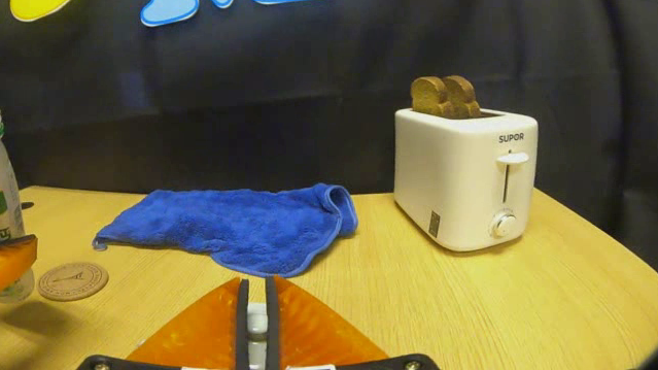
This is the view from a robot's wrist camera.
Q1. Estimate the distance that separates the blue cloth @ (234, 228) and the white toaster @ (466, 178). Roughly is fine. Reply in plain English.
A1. I get 30 centimeters.

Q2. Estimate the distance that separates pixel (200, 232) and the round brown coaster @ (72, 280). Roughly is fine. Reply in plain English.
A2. I get 18 centimeters.

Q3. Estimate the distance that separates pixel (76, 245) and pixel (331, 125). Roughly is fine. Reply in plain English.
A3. I get 48 centimeters.

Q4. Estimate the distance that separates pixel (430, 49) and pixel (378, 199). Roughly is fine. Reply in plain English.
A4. I get 33 centimeters.

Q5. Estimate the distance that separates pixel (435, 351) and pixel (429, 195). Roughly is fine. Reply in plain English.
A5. I get 23 centimeters.

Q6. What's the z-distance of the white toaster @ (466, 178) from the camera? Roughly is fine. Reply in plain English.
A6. About 34 centimeters.

